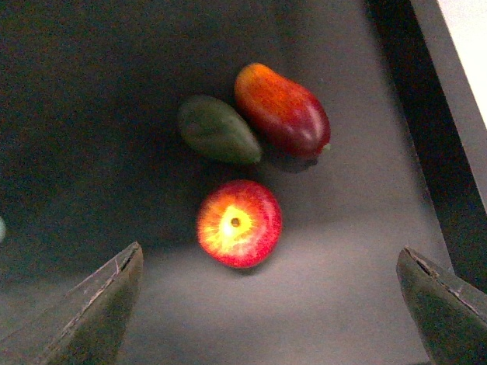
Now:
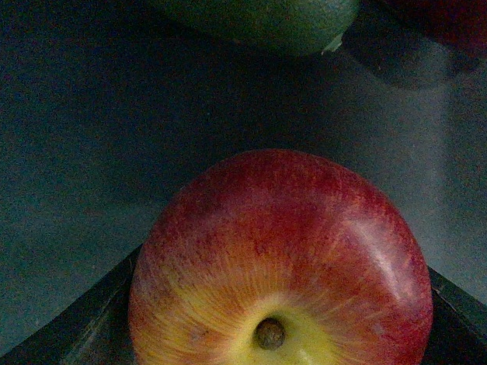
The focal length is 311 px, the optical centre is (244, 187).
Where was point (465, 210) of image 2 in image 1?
[325, 218]
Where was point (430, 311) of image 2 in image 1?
on the gripper
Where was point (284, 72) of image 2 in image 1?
[245, 170]
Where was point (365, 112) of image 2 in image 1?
[278, 182]
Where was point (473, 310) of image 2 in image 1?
on the gripper
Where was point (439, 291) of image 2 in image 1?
on the gripper
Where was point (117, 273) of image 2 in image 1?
on the gripper
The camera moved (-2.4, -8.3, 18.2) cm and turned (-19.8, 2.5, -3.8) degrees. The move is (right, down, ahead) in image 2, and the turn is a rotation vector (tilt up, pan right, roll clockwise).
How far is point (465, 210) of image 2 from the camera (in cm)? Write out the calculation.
In image 1: (325, 218)
Lens distortion: small
With the camera's turn undone = (325, 218) rotated by (19.8, -2.5, 3.8) degrees = (314, 114)
Shift in x = 314 - 465 = -151 px
Pixels from centre = 314 - 244 = 70 px
Depth = (focal length · move right - pixels from centre · move ahead) / shift = (311 · (-2.4) - 70 · 18.2) / (-151) = (-746.4 - 1274) / (-151) = -2020.4 / (-151) = 13.4 cm
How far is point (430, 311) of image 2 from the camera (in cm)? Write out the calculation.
In image 1: it moves with the camera, so can't triangulate
Depth ≈ 6.8 cm
